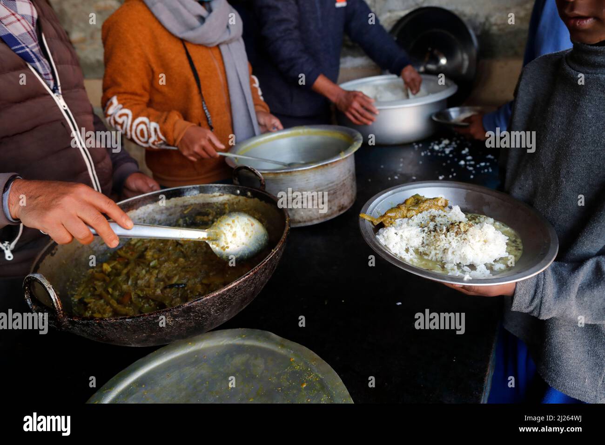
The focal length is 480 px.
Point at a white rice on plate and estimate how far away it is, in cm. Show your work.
Position in the image: (447, 241)
Endpoints: (379, 231), (509, 256)
Span in pixels = √((509 - 379)² + (256 - 231)²) = 132 px
Actual span ≈ 18.3 cm
Distance = focal length × actual span / span in pixels = 480 × 18.3 / 132 = 66.5 cm
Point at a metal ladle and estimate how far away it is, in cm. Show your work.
Position in the image: (218, 236)
Endpoints: (88, 227), (267, 237)
Span in pixels = √((267 - 88)² + (237 - 227)²) = 179 px
Actual span ≈ 27.6 cm
Distance = focal length × actual span / span in pixels = 480 × 27.6 / 179 = 74.0 cm
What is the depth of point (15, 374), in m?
0.679
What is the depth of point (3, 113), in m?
0.770
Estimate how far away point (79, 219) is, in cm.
62.1
